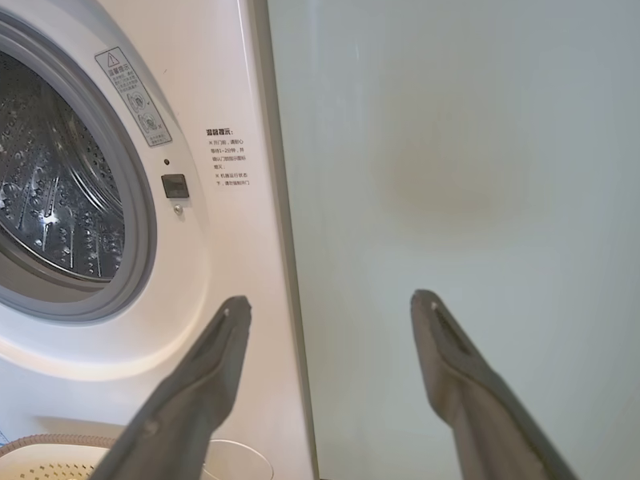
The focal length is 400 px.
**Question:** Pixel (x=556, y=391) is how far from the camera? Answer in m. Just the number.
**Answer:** 0.372

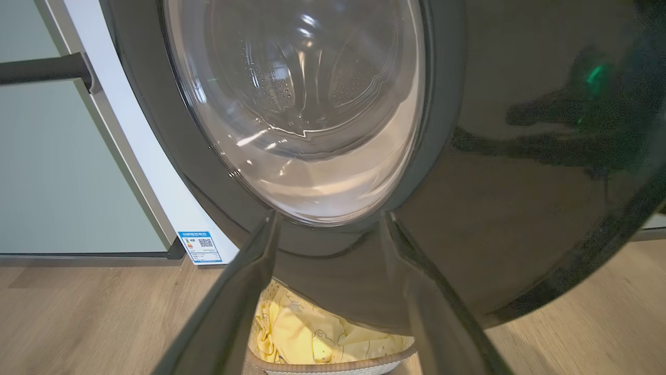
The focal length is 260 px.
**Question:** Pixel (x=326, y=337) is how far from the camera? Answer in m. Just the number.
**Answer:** 0.434

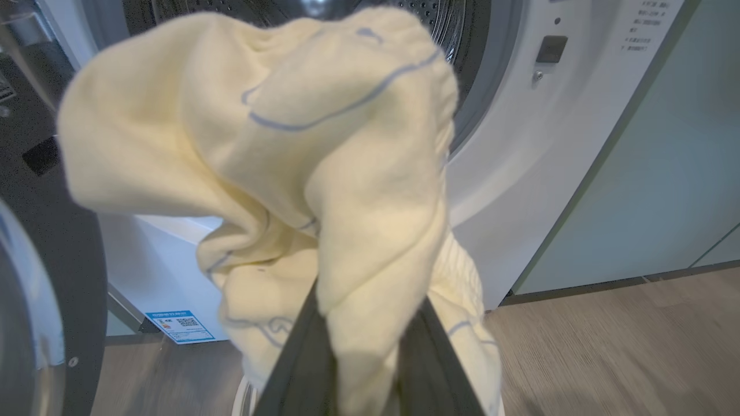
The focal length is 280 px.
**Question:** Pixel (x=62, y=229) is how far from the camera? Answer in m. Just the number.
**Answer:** 0.194

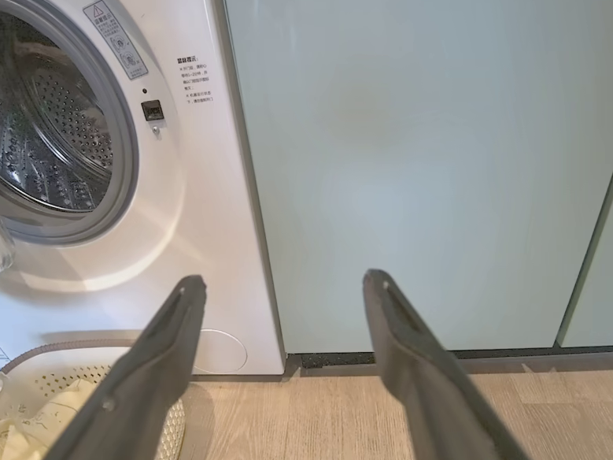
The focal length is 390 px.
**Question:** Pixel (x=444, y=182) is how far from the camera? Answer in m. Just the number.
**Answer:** 0.459

